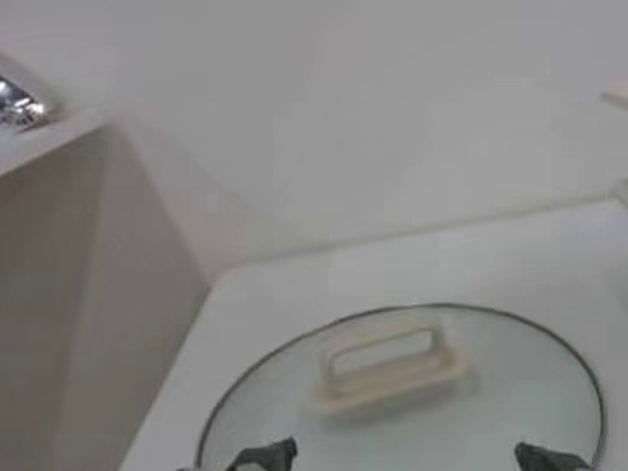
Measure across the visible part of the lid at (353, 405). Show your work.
Real size ≈ 28.4 cm
Endpoints: (218, 405), (602, 405)
Size in pixels = 602 - 218 = 384 px
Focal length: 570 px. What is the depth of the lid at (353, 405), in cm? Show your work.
Depth = focal length · real size / size in pixels = 570 · 28.4 / 384 = 42.2 cm
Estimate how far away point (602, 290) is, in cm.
49.7
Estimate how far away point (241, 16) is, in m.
0.563
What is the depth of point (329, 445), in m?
0.388
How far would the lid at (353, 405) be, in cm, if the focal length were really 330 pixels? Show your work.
Depth = focal length · real size / size in pixels = 330 · 28.4 / 384 = 24.4 cm
